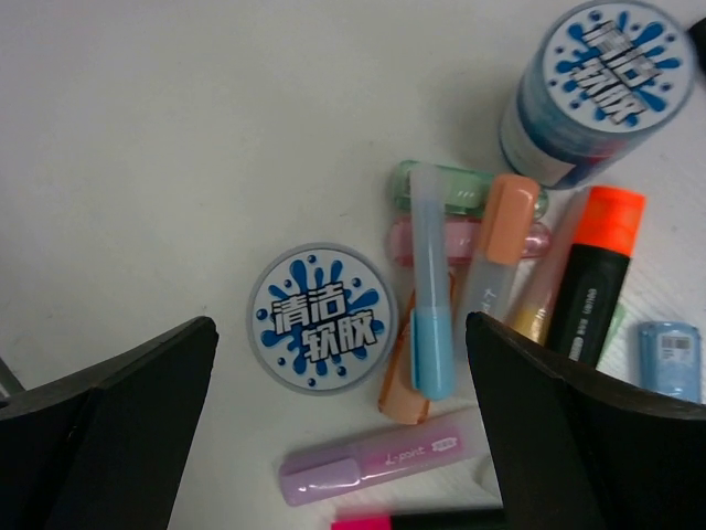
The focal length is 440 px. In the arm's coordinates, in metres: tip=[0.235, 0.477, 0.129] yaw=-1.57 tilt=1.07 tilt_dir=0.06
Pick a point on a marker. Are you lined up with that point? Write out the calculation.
Marker: at (609, 225)
Where the gripper would land, going straight down: (350, 328)
Error right in the picture ≈ 0.123 m
Error up in the picture ≈ 0.049 m
Picture right, in the arm's axes = (cos(yaw), sin(yaw)) = (cos(-1.57), sin(-1.57)) = (0.001, -1.000)
Picture up, in the arm's axes = (-sin(yaw), cos(yaw)) = (1.000, 0.001)
Move = error right × picture right + error up × picture up = 0.123 × (0.001, -1.000) + 0.049 × (1.000, 0.001) = (0.049, -0.123) m
New position = tip + move = (0.235, 0.477) + (0.049, -0.123) = (0.284, 0.354) m
Distance to move = √(0.049² + (-0.123)²) = 0.132 m
Lined up (within 0.02 m)? 0.132 ≥ 0.02, so no
